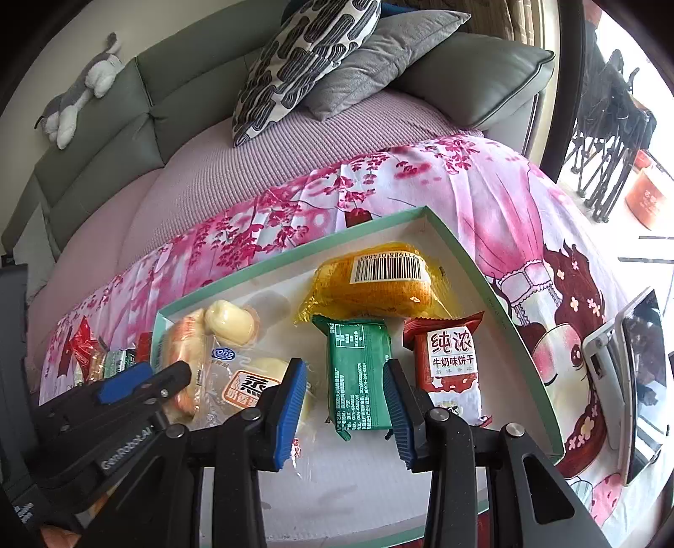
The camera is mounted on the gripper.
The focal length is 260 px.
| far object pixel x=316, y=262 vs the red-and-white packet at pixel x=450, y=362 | Pixel x=316, y=262 |
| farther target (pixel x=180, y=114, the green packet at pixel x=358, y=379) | Pixel x=180, y=114 |
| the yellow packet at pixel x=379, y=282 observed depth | 16.2cm |
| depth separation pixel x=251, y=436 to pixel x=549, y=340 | 8.6cm |
